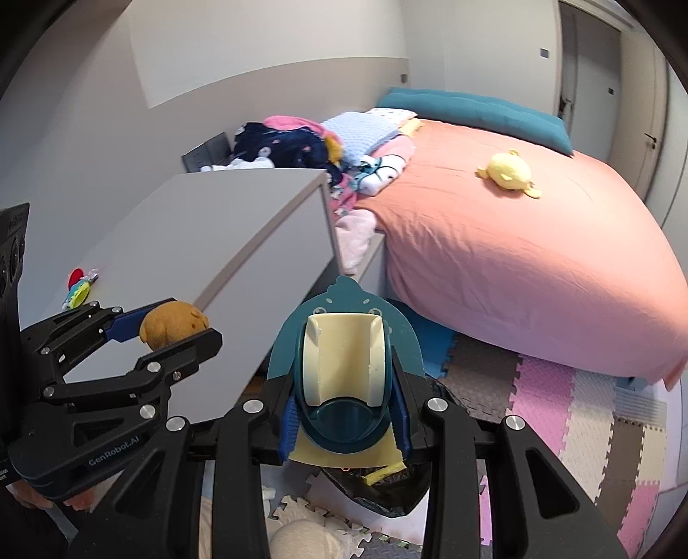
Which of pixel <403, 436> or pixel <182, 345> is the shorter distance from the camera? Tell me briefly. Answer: Closer: pixel <403, 436>
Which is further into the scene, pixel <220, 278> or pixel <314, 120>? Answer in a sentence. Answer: Pixel <314, 120> is the farther one.
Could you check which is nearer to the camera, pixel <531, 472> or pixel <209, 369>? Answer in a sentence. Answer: Pixel <531, 472> is closest.
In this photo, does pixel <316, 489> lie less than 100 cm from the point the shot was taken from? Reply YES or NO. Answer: YES
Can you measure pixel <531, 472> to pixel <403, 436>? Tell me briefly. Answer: Roughly 4.2 cm.
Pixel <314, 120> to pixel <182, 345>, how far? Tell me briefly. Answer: ~123.7 cm
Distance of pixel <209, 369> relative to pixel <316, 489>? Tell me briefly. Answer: approx 68.2 cm
